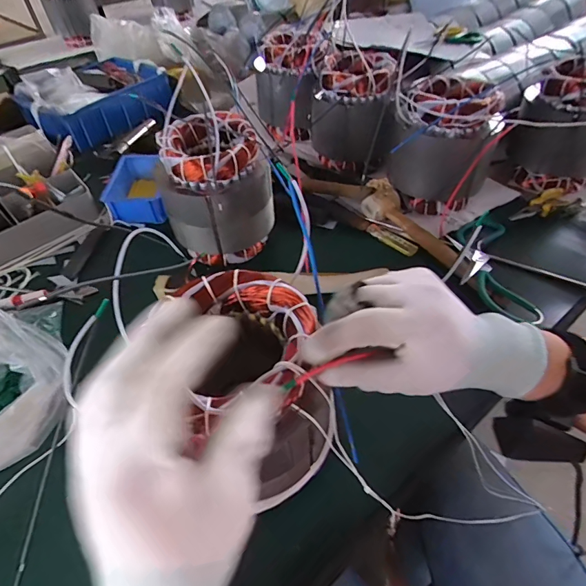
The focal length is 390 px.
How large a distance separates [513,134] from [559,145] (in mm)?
93

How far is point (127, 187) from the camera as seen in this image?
733 mm

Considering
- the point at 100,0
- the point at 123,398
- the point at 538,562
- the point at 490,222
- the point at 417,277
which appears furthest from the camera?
the point at 100,0

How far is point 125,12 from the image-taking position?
5.605 feet

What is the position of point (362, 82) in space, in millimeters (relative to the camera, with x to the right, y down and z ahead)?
(117, -354, 662)

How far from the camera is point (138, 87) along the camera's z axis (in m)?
0.972

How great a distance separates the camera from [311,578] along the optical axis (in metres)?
0.344

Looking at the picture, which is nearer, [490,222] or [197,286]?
[197,286]

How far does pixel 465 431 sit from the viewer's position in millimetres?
423

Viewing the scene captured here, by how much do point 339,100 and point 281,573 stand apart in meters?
0.683

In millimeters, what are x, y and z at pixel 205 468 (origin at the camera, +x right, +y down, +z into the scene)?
(-40, 80, 180)

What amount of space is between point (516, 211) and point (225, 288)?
1.775ft

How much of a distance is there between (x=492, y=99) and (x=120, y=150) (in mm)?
672

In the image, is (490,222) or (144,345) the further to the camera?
(490,222)

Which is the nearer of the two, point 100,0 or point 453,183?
point 453,183

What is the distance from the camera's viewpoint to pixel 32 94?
33.28 inches

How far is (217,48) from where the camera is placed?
3.559 ft

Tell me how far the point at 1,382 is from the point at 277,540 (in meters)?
0.381

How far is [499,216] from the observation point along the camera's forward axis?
62.1 centimetres

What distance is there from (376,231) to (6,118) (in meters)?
0.856

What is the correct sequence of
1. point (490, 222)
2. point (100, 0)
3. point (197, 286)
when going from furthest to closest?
1. point (100, 0)
2. point (490, 222)
3. point (197, 286)

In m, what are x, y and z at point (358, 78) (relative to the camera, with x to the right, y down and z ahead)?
(0.109, -0.359, 0.660)

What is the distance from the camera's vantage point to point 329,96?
2.299ft
